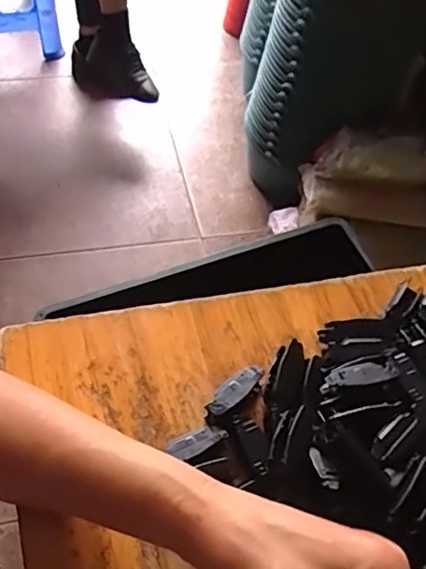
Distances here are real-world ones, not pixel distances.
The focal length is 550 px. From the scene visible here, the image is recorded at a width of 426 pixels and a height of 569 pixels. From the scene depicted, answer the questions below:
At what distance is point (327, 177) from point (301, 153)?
193 millimetres

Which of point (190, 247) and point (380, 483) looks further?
point (190, 247)

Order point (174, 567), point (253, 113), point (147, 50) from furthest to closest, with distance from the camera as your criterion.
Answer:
point (147, 50), point (253, 113), point (174, 567)

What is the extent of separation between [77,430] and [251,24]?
4.850 feet

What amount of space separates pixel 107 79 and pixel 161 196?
0.375 meters

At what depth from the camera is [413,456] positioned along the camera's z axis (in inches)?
13.45

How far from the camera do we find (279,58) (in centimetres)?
125.7

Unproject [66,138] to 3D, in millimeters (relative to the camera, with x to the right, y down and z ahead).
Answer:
(-423, -405, 1588)

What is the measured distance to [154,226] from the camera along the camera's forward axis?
139.6 centimetres

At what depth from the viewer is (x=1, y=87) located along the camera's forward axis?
1554mm

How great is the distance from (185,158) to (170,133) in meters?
0.075

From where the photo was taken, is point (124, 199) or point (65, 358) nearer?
point (65, 358)

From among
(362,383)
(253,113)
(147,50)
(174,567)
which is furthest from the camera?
(147,50)

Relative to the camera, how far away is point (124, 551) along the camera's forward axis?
0.995 feet

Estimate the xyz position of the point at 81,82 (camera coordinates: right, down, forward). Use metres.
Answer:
(-0.383, -0.557, 1.616)

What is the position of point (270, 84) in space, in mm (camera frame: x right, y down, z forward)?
(110, -421, 1315)

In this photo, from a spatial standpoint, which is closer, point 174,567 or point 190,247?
point 174,567

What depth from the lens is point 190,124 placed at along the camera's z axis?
161.6 cm

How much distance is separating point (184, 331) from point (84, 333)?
0.072 meters

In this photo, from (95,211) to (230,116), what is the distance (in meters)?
0.496

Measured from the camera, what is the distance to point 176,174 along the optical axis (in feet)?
4.967

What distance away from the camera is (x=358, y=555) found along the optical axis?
0.707 ft

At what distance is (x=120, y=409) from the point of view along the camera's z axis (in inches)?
13.97
